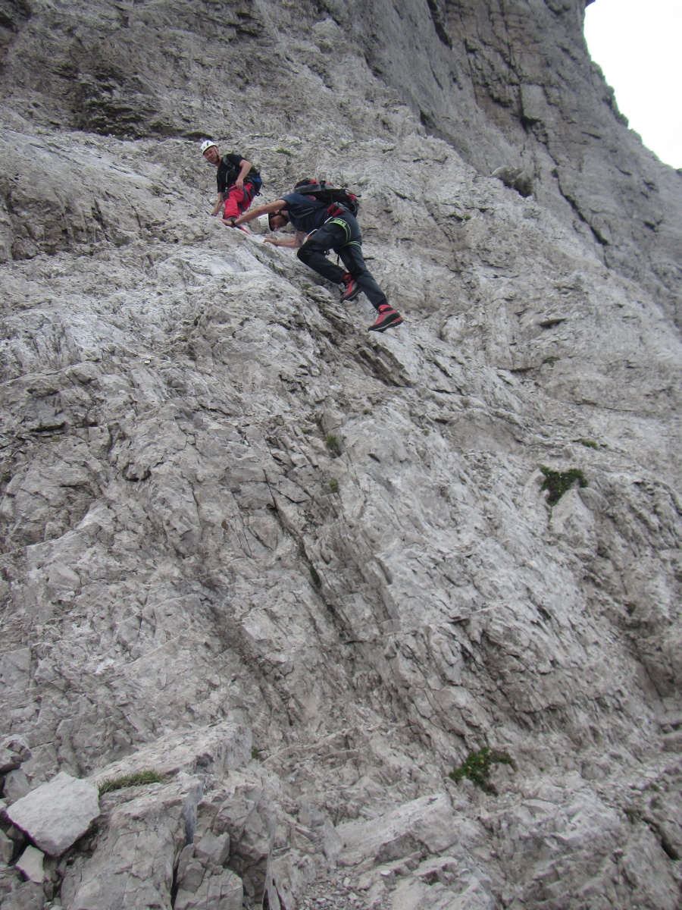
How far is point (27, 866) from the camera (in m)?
3.742
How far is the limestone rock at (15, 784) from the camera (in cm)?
442.6
